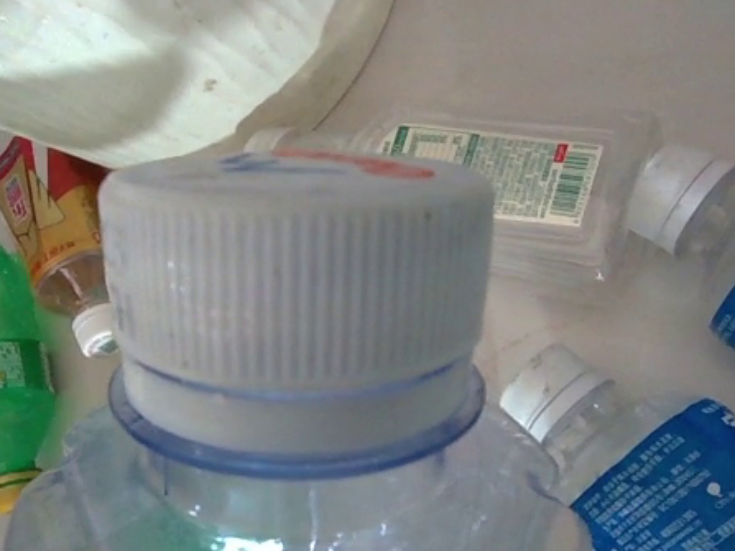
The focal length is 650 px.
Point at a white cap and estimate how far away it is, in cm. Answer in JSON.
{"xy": [678, 178], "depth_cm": 19.2}
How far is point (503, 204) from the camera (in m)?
0.207
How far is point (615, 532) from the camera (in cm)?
18.1
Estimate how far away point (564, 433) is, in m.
0.207
